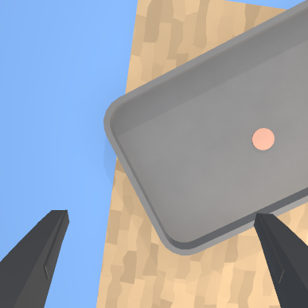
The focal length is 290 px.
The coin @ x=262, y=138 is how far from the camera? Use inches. 10.8 in
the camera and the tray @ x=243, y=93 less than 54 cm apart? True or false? true
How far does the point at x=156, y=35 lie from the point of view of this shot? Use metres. 0.271 m
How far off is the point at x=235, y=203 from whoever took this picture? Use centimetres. 28.5 cm
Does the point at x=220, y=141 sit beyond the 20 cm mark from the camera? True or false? true
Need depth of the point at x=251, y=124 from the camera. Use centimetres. 27.6 cm
